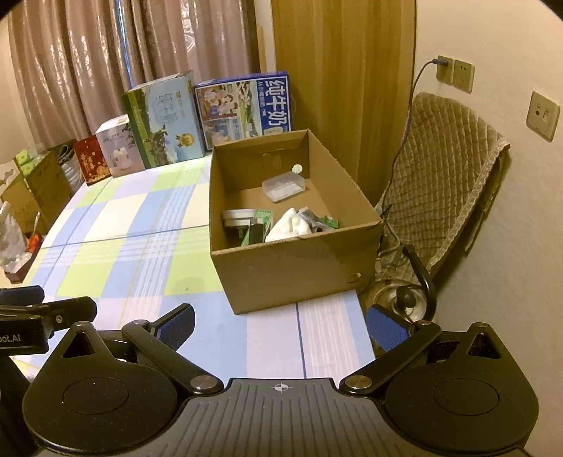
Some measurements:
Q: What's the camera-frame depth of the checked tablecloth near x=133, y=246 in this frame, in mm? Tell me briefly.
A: It's about 505mm away.
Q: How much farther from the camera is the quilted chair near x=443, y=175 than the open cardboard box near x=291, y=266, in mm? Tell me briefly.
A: I'd say 313mm.
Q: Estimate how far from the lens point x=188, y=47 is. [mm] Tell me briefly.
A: The camera is 1144mm from point x=188, y=47.
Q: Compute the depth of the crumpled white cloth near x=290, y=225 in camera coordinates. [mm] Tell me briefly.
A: The crumpled white cloth near x=290, y=225 sits about 398mm away.
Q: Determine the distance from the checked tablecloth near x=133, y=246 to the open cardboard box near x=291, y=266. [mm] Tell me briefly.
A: Best guess: 376mm.
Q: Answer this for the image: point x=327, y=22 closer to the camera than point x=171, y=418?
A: nope
